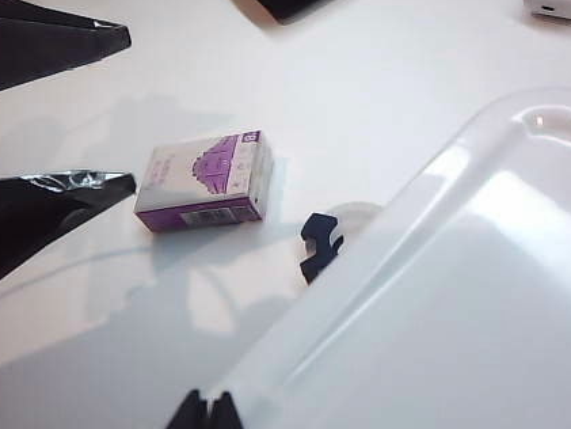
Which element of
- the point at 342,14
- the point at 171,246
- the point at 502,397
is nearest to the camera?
the point at 502,397

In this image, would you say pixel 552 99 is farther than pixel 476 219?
Yes

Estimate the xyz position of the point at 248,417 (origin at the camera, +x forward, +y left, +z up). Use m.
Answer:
(0.283, 0.017, -0.091)

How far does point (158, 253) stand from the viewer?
14.53 inches

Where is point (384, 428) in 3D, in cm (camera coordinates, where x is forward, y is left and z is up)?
(26.3, -4.1, -8.8)

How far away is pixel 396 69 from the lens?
403 millimetres

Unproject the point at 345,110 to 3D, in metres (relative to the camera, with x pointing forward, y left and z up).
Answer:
(0.394, -0.038, 0.067)

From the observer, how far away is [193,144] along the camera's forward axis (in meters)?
0.376

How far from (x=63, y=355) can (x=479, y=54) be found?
0.305 metres

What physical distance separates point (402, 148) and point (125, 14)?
353mm

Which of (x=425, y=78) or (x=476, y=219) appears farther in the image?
(x=425, y=78)

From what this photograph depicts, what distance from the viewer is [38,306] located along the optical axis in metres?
0.374

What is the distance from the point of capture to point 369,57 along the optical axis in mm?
419

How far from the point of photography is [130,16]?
577mm

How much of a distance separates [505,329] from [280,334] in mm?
102

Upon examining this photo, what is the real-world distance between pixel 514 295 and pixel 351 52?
219 mm

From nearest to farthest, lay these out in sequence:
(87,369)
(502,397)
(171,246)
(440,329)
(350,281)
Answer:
(502,397)
(440,329)
(350,281)
(87,369)
(171,246)

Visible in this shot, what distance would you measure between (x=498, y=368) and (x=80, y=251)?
25.7 centimetres

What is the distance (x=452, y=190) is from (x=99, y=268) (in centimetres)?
21.2

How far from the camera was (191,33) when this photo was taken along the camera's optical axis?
0.520m

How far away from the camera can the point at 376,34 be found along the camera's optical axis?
43.4 centimetres

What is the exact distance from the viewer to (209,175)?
0.354m

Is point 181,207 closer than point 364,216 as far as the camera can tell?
No
